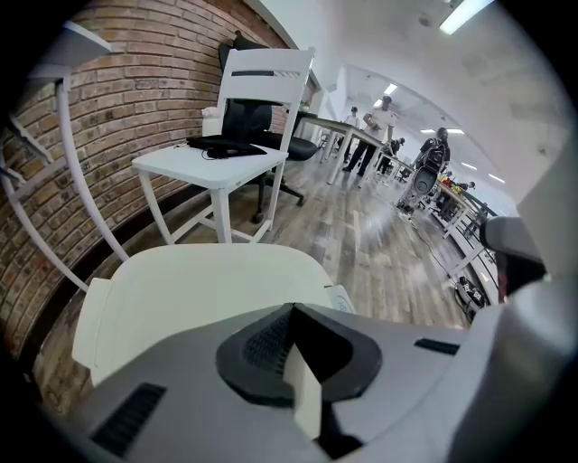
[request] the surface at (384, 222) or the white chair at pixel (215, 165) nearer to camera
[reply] white chair at pixel (215, 165)
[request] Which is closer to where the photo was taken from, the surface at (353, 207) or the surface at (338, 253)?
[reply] surface at (338, 253)
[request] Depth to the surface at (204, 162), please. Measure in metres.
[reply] 0.259
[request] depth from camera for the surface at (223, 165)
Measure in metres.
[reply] 0.261
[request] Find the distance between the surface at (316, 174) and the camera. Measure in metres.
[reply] 1.842
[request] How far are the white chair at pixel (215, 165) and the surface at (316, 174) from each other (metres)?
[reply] 1.820
